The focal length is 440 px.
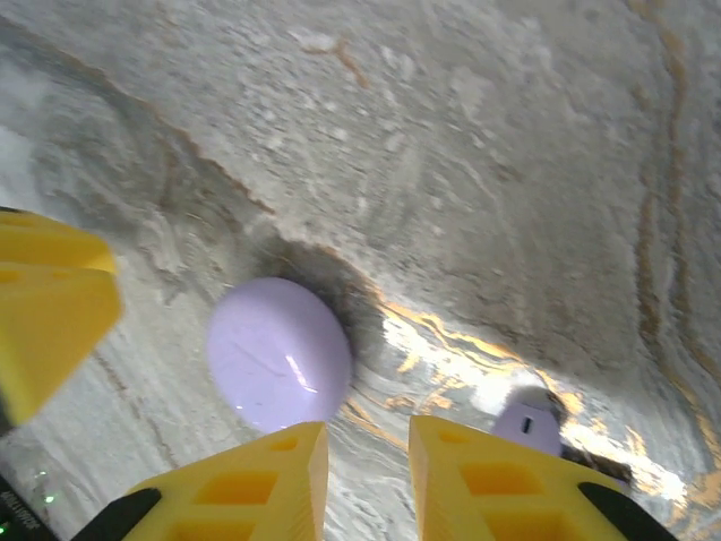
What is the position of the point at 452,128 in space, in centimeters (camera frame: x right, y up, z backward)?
(2.1, 3.3, -10.1)

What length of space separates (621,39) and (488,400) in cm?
8.5

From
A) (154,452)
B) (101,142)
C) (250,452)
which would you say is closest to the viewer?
(250,452)

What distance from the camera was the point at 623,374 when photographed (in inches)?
3.79

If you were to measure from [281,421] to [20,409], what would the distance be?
64mm

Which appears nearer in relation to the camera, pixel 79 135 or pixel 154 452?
pixel 79 135

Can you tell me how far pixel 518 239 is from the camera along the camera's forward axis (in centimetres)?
10.0

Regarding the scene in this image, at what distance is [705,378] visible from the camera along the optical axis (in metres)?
0.09

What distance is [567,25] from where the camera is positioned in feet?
0.28

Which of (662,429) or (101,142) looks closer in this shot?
(662,429)

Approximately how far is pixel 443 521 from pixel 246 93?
0.12 meters

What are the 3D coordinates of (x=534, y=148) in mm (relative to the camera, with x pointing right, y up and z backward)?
(37, 26, -94)

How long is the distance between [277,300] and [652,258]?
0.09 meters

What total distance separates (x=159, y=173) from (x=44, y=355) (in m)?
0.07

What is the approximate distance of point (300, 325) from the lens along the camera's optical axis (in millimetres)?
117

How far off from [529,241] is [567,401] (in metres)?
0.04

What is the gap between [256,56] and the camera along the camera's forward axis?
0.405 feet

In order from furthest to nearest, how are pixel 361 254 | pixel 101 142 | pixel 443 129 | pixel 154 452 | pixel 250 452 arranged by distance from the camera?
1. pixel 154 452
2. pixel 101 142
3. pixel 361 254
4. pixel 443 129
5. pixel 250 452

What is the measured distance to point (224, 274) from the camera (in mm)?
154

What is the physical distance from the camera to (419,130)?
0.10m

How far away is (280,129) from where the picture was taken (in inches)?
4.95

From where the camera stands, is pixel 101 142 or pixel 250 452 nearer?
pixel 250 452

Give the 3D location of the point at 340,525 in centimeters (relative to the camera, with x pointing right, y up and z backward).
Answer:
(-0.7, -9.2, -15.8)
